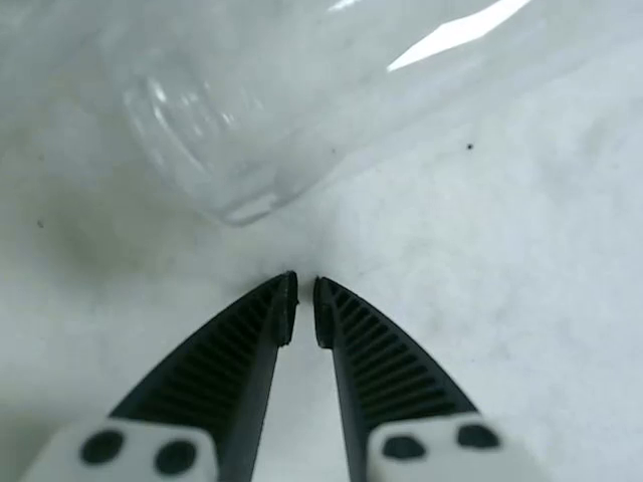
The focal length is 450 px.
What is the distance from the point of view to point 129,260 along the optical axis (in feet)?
0.464

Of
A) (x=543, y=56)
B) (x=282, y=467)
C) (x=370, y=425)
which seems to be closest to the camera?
(x=370, y=425)

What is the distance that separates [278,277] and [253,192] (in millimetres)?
26

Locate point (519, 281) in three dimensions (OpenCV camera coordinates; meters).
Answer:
(0.061, 0.013, 0.143)

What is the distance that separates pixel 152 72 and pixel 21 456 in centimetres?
15.4

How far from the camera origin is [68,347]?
6.04 inches

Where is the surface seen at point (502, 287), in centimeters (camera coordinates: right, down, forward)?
(5.6, 1.5, 14.4)

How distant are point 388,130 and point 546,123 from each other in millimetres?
43

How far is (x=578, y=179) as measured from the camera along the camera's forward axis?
0.131 m

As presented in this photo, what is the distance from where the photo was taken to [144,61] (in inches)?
4.65

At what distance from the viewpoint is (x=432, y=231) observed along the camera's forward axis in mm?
137

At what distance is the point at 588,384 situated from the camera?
0.520 ft

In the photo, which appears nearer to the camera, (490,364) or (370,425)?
(370,425)

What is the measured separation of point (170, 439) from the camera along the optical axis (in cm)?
7.5

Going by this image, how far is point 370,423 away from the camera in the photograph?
86mm

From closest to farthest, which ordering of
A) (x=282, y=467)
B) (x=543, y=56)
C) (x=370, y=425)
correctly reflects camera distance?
(x=370, y=425)
(x=543, y=56)
(x=282, y=467)

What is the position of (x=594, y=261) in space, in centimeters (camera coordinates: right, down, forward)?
(8.2, 0.6, 14.0)

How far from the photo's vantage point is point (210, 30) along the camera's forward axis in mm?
115

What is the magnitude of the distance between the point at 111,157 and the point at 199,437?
87 mm

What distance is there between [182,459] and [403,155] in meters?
0.093

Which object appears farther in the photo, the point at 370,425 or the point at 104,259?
the point at 104,259

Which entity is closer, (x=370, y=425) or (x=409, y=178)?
(x=370, y=425)

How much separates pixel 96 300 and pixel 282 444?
0.083m
